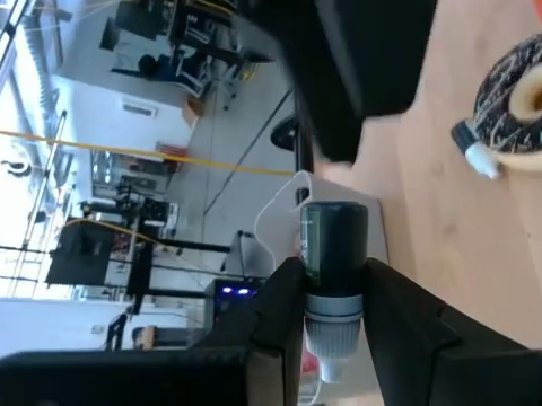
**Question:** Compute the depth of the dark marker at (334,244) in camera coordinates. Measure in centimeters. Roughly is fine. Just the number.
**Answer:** 9

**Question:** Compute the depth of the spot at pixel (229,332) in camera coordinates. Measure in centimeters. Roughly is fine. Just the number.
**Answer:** 6

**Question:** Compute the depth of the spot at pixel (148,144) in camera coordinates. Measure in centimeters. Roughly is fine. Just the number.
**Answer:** 600

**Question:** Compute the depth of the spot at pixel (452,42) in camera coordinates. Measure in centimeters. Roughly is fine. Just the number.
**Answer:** 30

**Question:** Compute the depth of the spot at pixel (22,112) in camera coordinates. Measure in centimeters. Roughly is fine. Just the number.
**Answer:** 456

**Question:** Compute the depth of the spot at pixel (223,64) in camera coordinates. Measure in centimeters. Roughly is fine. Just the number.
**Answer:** 493

